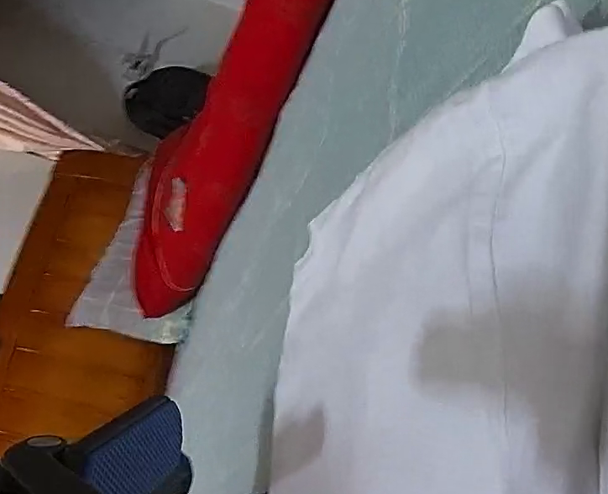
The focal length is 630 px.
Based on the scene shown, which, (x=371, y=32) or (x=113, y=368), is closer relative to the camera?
(x=371, y=32)

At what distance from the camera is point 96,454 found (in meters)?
0.106

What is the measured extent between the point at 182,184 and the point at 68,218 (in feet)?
2.489

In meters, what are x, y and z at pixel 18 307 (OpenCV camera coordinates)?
(-0.822, 0.167, 1.656)

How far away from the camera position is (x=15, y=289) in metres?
1.683

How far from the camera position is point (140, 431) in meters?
0.125

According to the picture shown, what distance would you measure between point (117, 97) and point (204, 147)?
1.358 metres

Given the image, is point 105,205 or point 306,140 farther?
point 105,205

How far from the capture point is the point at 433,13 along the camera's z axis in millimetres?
334

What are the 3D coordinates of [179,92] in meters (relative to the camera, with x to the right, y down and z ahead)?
(-0.449, -0.541, 2.149)

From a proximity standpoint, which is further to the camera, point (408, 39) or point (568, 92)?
point (408, 39)

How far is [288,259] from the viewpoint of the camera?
51.5 centimetres

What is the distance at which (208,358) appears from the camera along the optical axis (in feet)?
2.883

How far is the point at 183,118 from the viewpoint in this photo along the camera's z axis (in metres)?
2.093

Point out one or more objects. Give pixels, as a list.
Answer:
- garment (491, 289)

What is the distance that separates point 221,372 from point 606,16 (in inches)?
24.22

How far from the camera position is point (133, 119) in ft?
7.085

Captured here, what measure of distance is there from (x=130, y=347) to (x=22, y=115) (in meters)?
0.860
